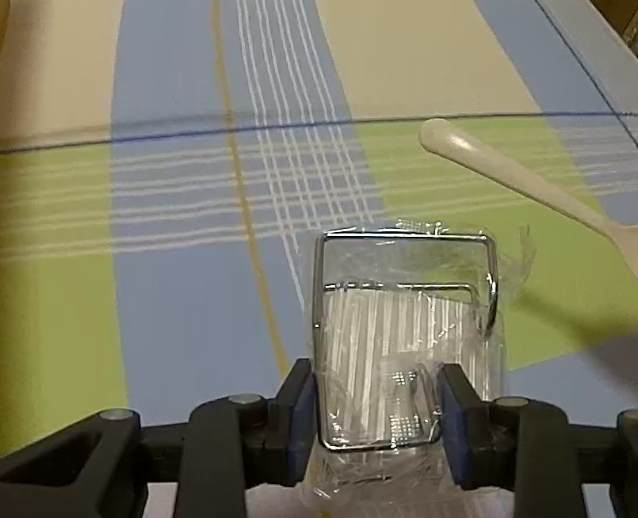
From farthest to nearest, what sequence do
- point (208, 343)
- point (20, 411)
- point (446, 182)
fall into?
point (446, 182), point (208, 343), point (20, 411)

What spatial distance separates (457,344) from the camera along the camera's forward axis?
0.170 metres

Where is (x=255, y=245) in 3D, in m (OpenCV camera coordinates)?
(-0.032, -0.006, 0.294)

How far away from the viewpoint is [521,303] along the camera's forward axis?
0.984ft

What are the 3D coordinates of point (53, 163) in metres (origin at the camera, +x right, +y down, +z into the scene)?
(-0.147, -0.050, 0.299)

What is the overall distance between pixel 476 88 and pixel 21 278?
319mm

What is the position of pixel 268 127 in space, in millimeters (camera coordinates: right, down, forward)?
(-30, -76, 340)

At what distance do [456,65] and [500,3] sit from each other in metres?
0.125

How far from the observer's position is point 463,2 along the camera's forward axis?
0.462 metres

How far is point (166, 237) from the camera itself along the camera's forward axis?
0.288 meters

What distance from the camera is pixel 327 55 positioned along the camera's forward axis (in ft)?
1.267

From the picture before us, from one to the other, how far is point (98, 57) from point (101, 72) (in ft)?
0.051

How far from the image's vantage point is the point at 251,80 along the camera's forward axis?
14.15 inches

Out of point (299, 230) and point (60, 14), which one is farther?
point (60, 14)

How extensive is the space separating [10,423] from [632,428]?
231 mm

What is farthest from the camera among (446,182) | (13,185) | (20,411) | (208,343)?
(446,182)

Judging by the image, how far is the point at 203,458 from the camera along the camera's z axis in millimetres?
84

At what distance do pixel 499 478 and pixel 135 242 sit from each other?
0.226 metres

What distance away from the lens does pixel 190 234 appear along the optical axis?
291mm

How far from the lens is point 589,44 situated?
470 millimetres

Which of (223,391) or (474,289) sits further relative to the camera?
(223,391)

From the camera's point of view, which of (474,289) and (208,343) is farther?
(208,343)

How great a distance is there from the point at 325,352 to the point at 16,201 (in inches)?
8.10
